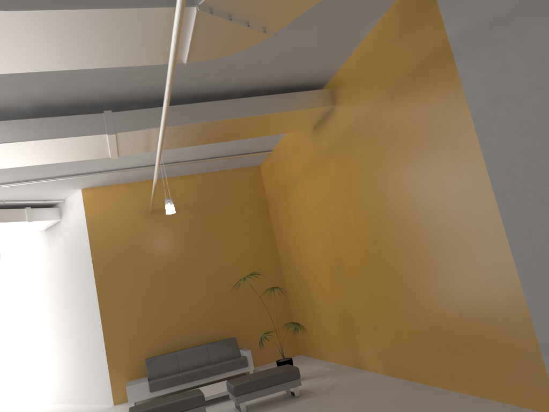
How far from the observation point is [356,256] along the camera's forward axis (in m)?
7.39

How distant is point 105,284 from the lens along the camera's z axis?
993cm

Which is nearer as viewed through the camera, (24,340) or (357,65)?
(357,65)

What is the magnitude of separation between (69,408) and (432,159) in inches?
369

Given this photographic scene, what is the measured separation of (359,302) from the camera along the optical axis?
7527mm

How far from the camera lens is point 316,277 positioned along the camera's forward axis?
911cm

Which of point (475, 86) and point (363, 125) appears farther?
point (363, 125)

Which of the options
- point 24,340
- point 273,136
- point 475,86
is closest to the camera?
point 475,86

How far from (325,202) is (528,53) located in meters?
4.36

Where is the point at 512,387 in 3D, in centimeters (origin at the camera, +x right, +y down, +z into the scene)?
(234, 178, 466)

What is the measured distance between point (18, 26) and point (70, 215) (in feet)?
24.1

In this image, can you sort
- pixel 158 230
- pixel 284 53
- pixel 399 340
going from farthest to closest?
pixel 158 230, pixel 399 340, pixel 284 53

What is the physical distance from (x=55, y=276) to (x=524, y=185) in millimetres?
10281

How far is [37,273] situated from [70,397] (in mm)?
3160

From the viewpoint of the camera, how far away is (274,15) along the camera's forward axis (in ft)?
14.8

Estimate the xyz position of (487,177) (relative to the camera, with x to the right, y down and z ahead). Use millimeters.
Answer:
(2038, -270, 4558)

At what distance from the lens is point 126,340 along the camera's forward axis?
9796 mm

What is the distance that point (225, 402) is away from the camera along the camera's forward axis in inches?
300

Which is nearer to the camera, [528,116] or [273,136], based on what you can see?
[528,116]

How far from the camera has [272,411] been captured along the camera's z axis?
6410mm

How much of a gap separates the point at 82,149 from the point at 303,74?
3313 millimetres

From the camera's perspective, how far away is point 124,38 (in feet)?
14.3

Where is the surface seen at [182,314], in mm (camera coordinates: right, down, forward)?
(-1976, 2333, 10216)
